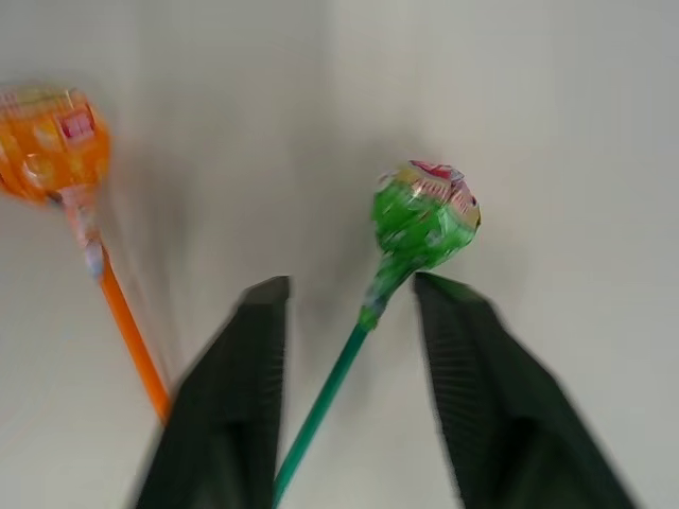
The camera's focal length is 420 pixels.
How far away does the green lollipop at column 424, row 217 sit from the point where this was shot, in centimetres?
approx. 9.3 centimetres
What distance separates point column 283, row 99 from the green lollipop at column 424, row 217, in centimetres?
approx. 5.2 centimetres
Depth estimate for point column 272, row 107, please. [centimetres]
approx. 11.4 centimetres
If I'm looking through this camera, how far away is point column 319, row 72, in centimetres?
approx. 11.4 centimetres
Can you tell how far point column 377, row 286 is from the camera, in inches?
approx. 3.9 inches
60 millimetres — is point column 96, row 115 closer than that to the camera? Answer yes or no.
no
